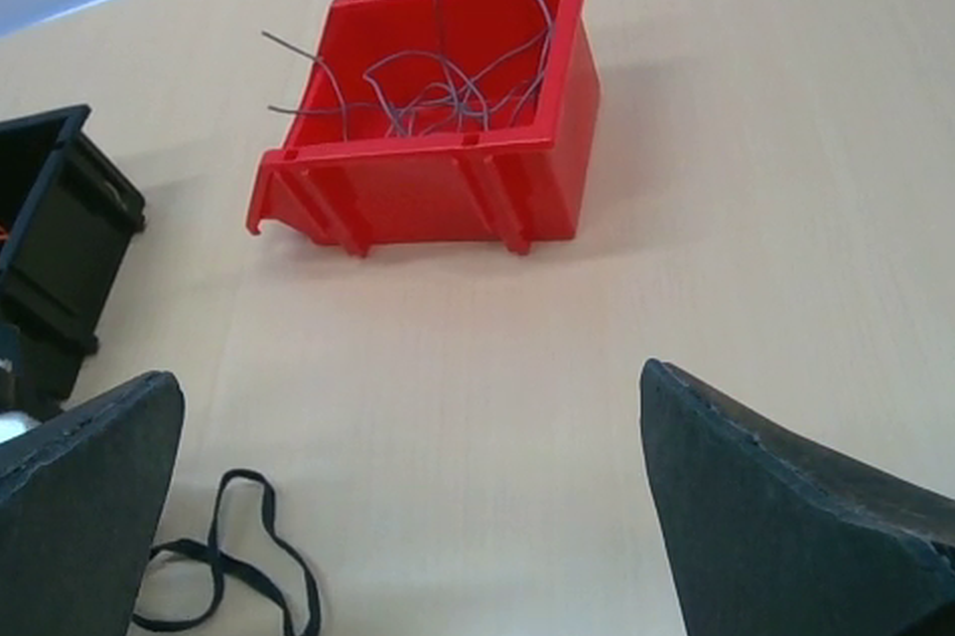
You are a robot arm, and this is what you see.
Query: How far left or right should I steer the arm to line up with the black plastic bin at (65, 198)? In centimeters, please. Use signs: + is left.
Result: +20.4
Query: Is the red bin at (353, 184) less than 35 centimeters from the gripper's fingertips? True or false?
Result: True.
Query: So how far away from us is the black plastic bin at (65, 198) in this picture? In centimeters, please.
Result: 45.1
